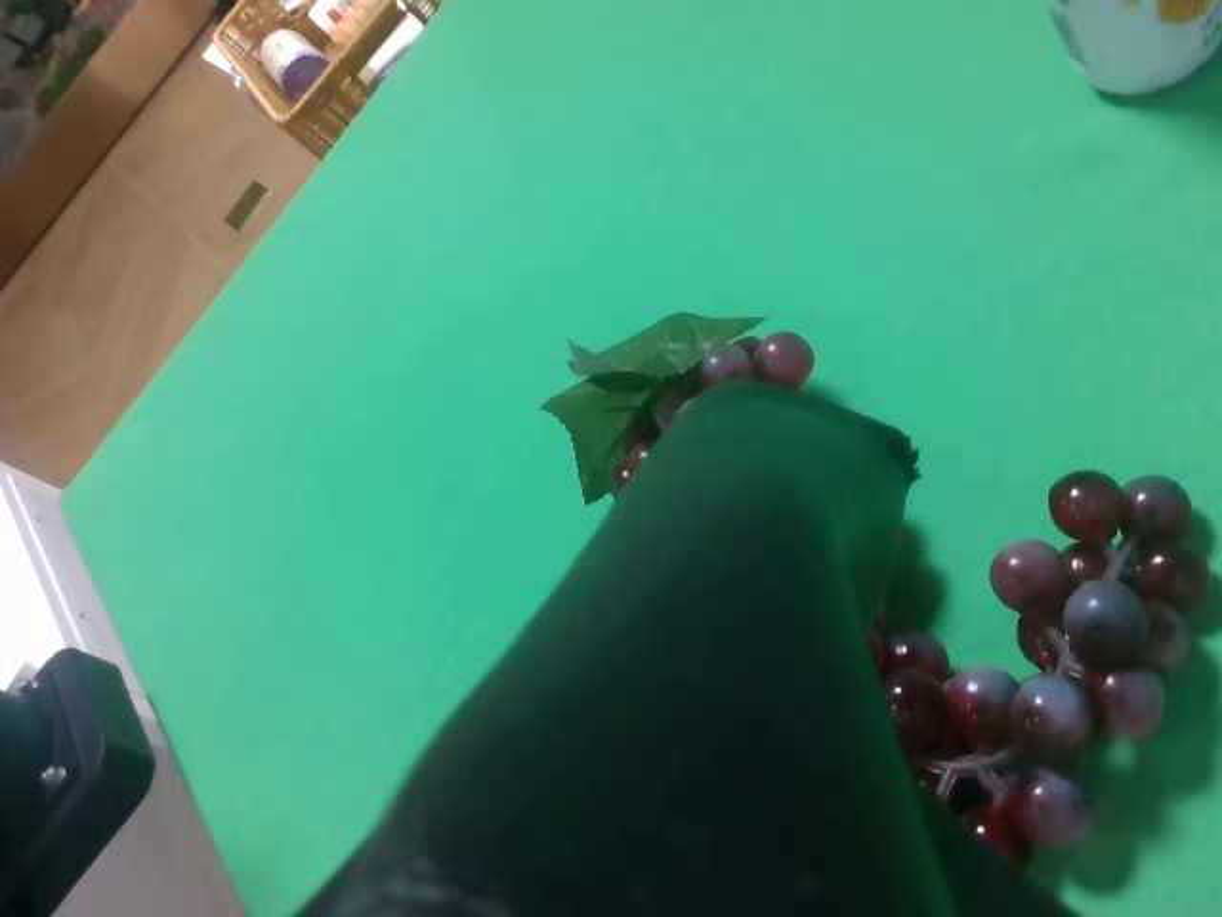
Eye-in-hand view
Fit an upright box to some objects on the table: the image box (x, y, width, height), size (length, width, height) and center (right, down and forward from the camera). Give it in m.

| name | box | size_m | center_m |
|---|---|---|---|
| red grape bunch | [871, 470, 338, 395] | [0.094, 0.065, 0.038] | [0.114, 0.049, 0.287] |

